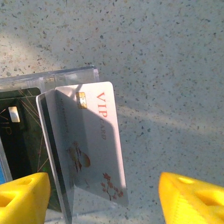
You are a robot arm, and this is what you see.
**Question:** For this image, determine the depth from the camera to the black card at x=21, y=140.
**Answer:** Looks like 12.0 centimetres.

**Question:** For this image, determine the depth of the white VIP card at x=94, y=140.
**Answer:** Looks like 12.3 centimetres.

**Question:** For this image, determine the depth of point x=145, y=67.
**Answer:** Looks like 19.3 centimetres.

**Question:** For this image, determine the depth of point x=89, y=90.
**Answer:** Looks like 11.3 centimetres.

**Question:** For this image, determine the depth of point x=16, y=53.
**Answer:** Looks like 14.9 centimetres.

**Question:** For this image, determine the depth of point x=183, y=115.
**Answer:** Looks like 22.0 centimetres.

